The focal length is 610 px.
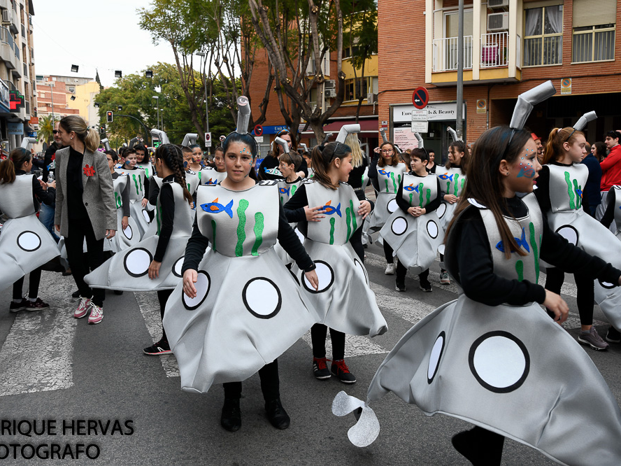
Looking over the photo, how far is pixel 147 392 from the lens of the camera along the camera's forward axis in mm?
4454

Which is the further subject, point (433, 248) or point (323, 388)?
point (433, 248)

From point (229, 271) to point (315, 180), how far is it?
4.76 ft

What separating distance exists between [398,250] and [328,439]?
437cm

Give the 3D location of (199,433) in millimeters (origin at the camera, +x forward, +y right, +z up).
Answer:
(3790, -694, -1254)

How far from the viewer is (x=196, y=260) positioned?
3643 mm

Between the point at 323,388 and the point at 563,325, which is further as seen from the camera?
the point at 563,325

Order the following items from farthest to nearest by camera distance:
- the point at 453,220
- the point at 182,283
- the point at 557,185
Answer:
the point at 557,185 > the point at 182,283 > the point at 453,220

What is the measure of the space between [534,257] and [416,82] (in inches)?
952

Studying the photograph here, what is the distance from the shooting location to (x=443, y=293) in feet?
25.5

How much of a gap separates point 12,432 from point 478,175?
323cm

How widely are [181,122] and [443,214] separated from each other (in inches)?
2111

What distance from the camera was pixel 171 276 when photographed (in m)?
5.19

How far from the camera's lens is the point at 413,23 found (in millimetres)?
25528

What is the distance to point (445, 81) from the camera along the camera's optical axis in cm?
2411

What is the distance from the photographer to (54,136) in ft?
28.9

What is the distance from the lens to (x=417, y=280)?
28.5 ft

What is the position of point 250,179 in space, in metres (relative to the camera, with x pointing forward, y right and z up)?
(3.94, -0.39, 0.35)

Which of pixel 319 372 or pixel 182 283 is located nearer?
pixel 182 283

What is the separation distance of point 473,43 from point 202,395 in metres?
21.4

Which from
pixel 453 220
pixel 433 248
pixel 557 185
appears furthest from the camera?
pixel 433 248

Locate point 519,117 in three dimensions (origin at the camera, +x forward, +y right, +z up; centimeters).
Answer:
(288, 98, 54)

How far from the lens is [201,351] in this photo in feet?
11.3
